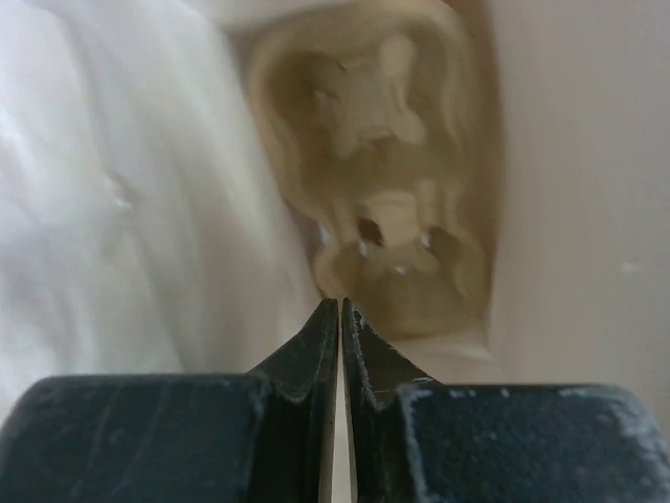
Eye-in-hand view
Taking depth into account, the spot at pixel (376, 367) and the spot at pixel (511, 392) are 0.053 meters apart.
Of the spot at pixel (511, 392) and the spot at pixel (376, 367), nearest the camera position is the spot at pixel (511, 392).
The distance between the lens and the spot at pixel (331, 339) is 0.104 meters.
The photo places the spot at pixel (287, 354) at a depth of 0.092 meters.
Measured point to point, the spot at pixel (46, 456) and the spot at pixel (331, 339) are 0.076 meters apart.
